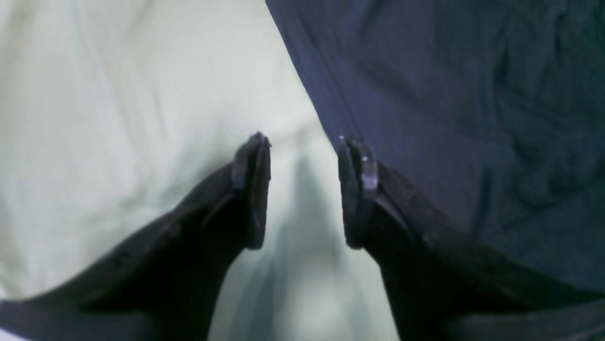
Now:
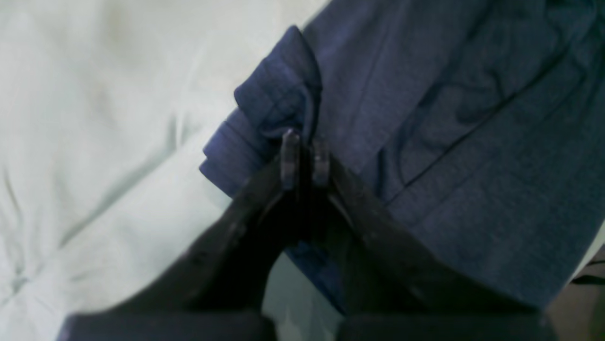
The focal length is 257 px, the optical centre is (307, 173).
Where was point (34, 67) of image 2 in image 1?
[216, 18]
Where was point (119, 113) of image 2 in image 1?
[280, 81]
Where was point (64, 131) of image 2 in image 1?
[226, 79]
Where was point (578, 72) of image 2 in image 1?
out of view
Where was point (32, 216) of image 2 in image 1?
[173, 140]
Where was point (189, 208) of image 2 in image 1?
[317, 178]
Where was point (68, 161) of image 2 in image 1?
[222, 105]
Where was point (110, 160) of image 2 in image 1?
[260, 116]
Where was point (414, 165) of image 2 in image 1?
[507, 202]
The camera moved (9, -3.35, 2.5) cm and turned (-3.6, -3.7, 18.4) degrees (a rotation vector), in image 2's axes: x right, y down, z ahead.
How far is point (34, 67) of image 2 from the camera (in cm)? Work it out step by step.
Same point in image 1: (216, 18)
Lens distortion: too large to triangulate
Depth ≈ 16.8 cm
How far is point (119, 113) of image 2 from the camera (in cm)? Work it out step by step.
Same point in image 1: (280, 81)
Lens distortion: small
With the camera's turn undone = (280, 81) rotated by (3.6, 3.7, -18.4) degrees = (265, 74)
Disparity in x = 265 − 119 = 146 px
Pixels from centre = 265 − 307 = -42 px
Depth = (focal length × move right − pixels from centre × move ahead) ÷ disparity = (257 × 9 − (-42) × 2.5) ÷ 146 = (2313 − (-105)) ÷ 146 = 2418 ÷ 146 = 16.6 cm
